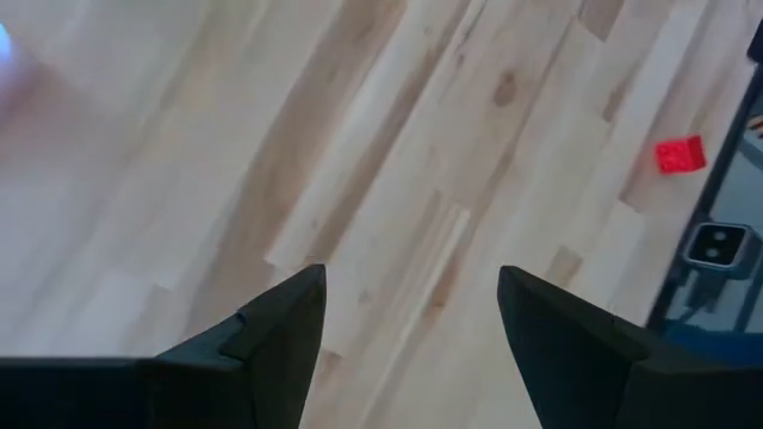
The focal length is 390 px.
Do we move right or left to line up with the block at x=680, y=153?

For the block at x=680, y=153, it's right.

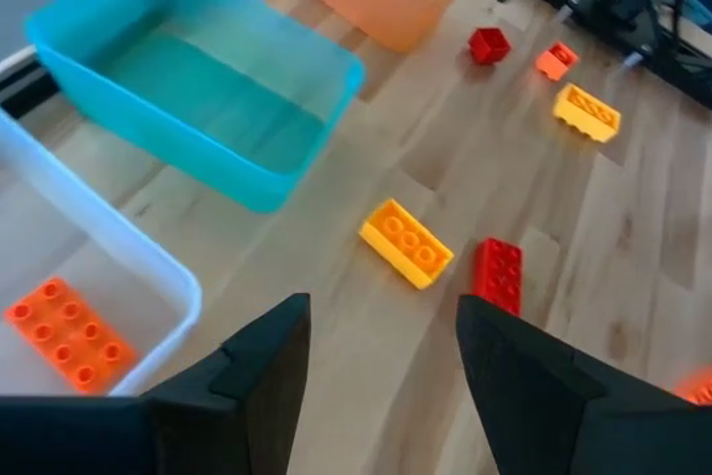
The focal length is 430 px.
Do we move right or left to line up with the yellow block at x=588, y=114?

For the yellow block at x=588, y=114, it's right.

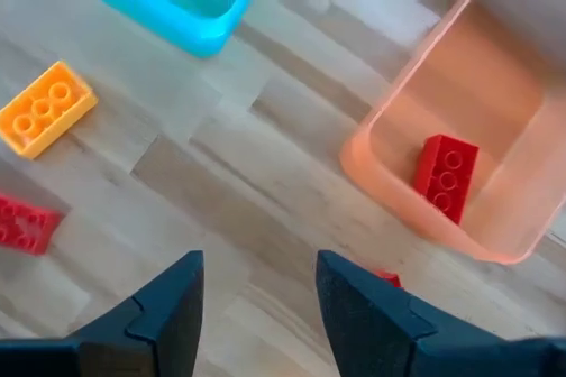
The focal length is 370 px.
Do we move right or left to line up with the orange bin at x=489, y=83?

For the orange bin at x=489, y=83, it's right.

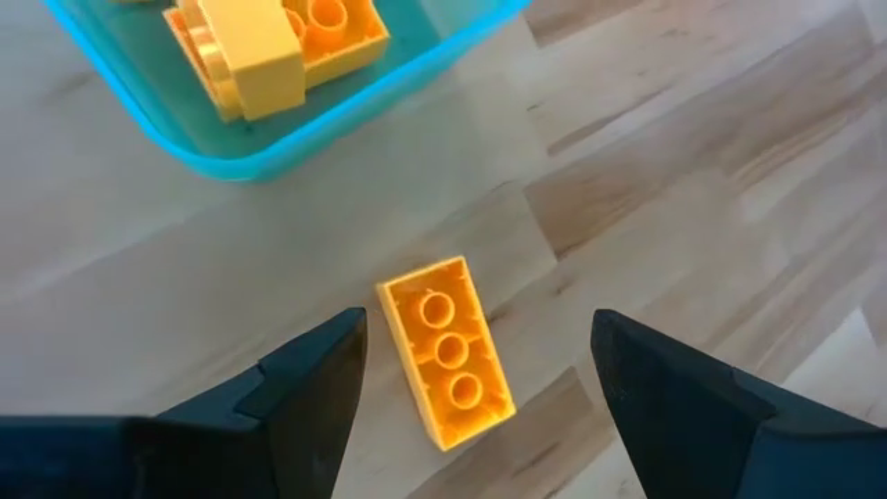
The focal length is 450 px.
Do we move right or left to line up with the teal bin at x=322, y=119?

For the teal bin at x=322, y=119, it's left.

